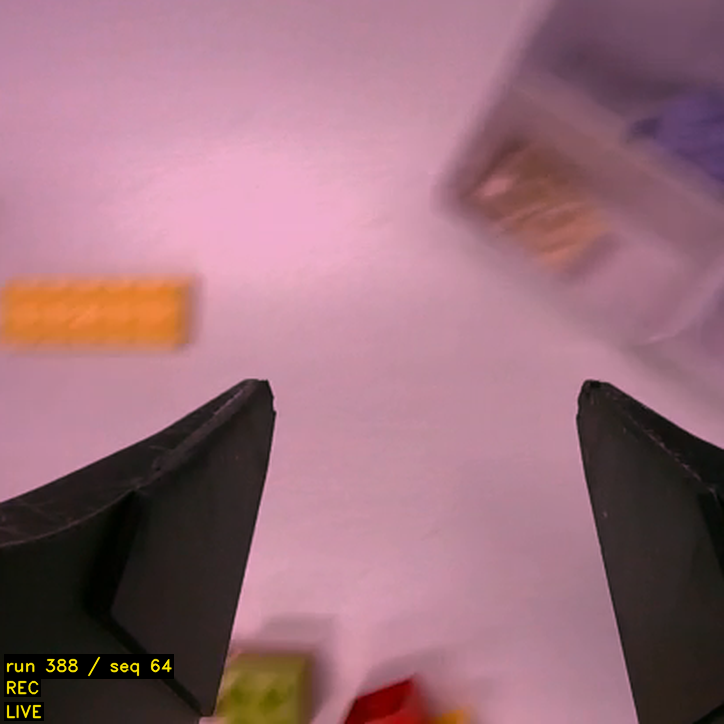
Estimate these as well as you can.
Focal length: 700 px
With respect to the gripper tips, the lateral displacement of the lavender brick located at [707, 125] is 10 cm right.
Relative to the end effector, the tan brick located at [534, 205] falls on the right.
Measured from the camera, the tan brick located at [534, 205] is 28 cm away.
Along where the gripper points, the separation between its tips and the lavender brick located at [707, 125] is 14 cm.
